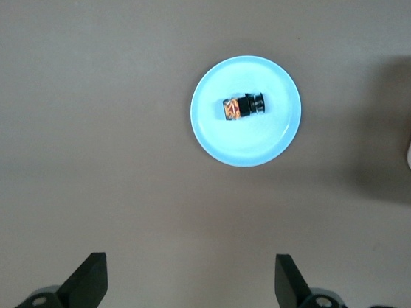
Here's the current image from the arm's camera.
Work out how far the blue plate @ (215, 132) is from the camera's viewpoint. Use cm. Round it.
That's 51 centimetres.
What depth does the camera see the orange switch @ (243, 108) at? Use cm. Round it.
47 centimetres or so.
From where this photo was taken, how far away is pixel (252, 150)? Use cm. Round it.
Depth: 51 centimetres.
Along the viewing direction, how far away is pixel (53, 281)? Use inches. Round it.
That's 24 inches.
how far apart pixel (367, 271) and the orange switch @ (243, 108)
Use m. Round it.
Somewhere around 0.42 metres.
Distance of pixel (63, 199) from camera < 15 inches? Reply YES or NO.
NO
